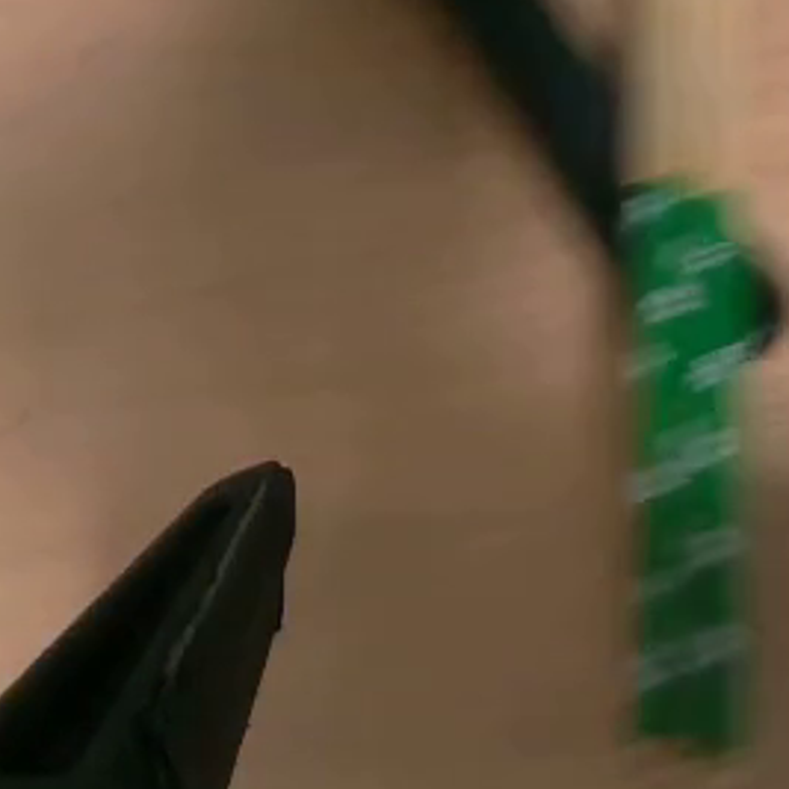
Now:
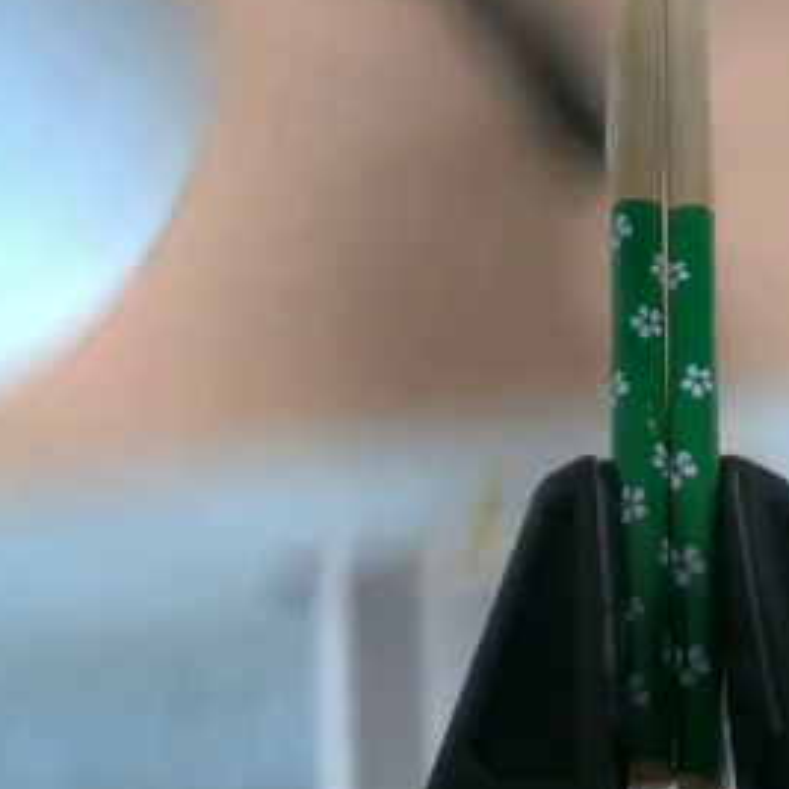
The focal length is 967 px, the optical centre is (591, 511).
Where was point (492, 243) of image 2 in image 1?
[458, 518]
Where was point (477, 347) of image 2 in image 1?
[438, 741]
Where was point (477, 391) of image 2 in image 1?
out of view
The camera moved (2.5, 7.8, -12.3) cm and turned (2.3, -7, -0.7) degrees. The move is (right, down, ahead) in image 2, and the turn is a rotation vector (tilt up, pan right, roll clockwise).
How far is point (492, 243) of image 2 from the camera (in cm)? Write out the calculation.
In image 1: (458, 518)
Lens distortion: small
Without the rotation = (458, 518) rotated by (-2.3, 7, 0.7) degrees = (577, 556)
Parallax in y = 556 - 243 = 313 px
Pixels from centre = 556 - 511 = 45 px
Depth = (focal length × move down - pixels from centre × move ahead) / parallax = (967 × 7.8 - 45 × (-12.3)) / 313 = (7542.6 - (-553.5)) / 313 = 8096.1 / 313 = 25.9 cm
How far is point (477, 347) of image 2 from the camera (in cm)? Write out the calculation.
In image 1: (438, 741)
Lens distortion: small
Without the rotation = (438, 741) rotated by (-2.3, 7, 0.7) degrees = (553, 778)
Parallax in y = 778 - 347 = 431 px
Pixels from centre = 778 - 511 = 267 px
Depth = (focal length × move down - pixels from centre × move ahead) / parallax = (967 × 7.8 - 267 × (-12.3)) / 431 = (7542.6 - (-3284.1)) / 431 = 10826.7 / 431 = 25.1 cm
